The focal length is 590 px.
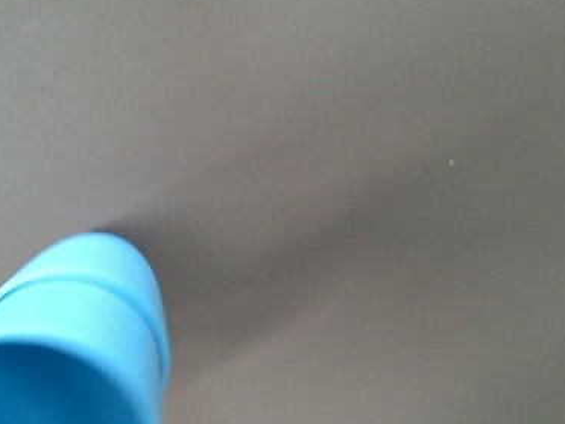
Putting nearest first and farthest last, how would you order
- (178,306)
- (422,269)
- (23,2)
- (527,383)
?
(23,2)
(178,306)
(422,269)
(527,383)

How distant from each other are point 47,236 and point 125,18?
0.122 metres

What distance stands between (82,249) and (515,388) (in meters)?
0.283

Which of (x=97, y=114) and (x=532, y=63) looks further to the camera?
(x=532, y=63)

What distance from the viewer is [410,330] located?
362mm

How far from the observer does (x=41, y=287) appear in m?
0.210

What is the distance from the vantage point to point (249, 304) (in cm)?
34.1

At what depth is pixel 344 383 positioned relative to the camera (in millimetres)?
362

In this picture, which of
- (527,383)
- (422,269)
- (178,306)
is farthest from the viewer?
(527,383)

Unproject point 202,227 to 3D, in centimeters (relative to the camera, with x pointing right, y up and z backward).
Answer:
(-4.5, -0.9, -32.6)

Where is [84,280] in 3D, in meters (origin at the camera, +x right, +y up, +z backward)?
(-0.078, -0.027, -0.224)

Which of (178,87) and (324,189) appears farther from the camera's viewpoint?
(324,189)

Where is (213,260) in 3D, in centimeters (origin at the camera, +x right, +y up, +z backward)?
(-4.0, -2.8, -33.1)

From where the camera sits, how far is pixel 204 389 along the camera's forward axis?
34.7 centimetres

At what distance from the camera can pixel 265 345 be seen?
34.8cm

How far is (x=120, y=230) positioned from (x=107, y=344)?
144 millimetres

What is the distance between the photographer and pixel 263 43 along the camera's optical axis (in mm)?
312

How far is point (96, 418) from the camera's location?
0.221 metres

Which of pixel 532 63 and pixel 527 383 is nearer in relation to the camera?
pixel 532 63

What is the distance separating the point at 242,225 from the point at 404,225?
0.094 m

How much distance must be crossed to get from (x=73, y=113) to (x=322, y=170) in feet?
0.452

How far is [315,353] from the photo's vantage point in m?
0.354

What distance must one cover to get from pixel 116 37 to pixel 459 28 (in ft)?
0.593
